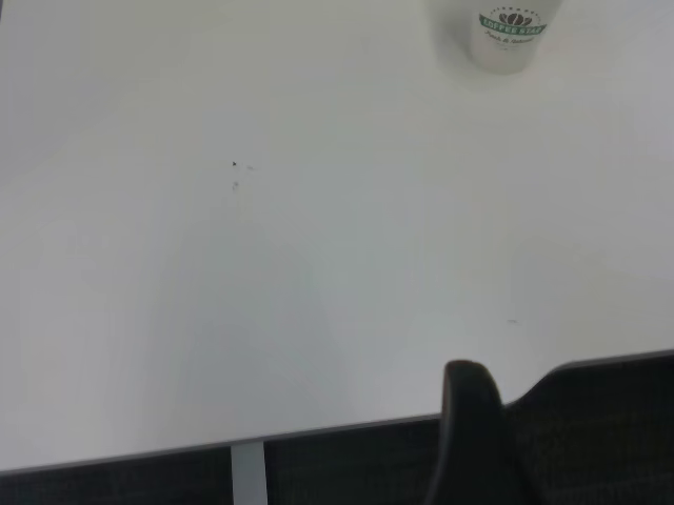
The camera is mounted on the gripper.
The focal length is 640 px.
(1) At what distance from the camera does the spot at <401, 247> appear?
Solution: approximately 20.7 inches
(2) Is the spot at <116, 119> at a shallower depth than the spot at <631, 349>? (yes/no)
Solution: no
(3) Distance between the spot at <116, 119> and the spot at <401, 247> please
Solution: approximately 11.2 inches
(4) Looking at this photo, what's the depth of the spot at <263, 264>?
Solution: approximately 20.5 inches
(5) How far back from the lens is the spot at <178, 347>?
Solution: approximately 19.3 inches
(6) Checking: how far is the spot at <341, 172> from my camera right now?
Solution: approximately 22.0 inches
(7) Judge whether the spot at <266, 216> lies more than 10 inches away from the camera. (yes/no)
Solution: yes
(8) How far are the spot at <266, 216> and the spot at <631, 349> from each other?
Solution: approximately 11.9 inches
